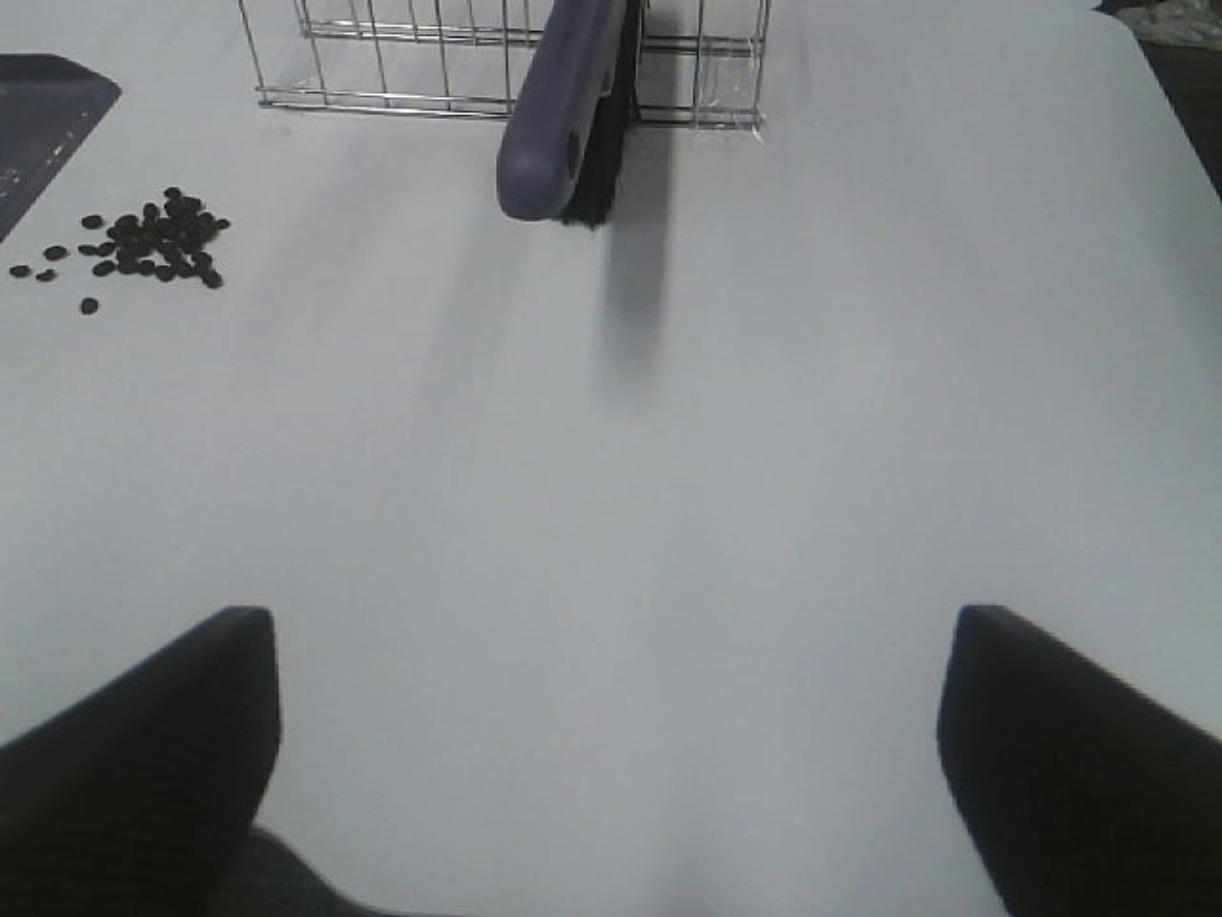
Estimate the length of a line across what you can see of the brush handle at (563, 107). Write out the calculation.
Real size ≈ 3.0 cm
Opposite edges: (520, 92), (592, 117)
Size in the image = √((592 − 520)² + (117 − 92)²) = 76 px
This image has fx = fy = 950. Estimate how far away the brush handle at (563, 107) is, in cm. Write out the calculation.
Distance = focal length × real size / size in the image = 950 × 3.0 / 76 = 37.5 cm
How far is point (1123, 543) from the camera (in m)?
0.394
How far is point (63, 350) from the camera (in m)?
0.446
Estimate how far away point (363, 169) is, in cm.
53.6
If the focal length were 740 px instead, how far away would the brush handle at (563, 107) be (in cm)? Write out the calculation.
Distance = focal length × real size / size in the image = 740 × 3.0 / 76 = 29.2 cm
